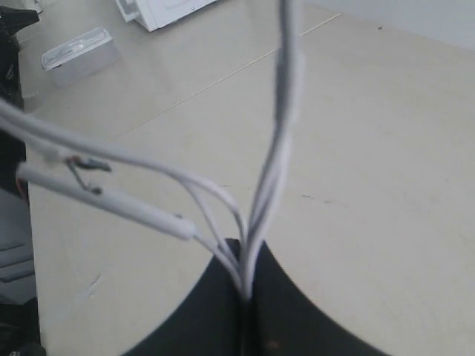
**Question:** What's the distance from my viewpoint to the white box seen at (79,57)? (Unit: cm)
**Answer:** About 92.0 centimetres.

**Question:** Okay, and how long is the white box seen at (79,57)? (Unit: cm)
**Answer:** I'd put the white box seen at (79,57) at 17.0 centimetres.

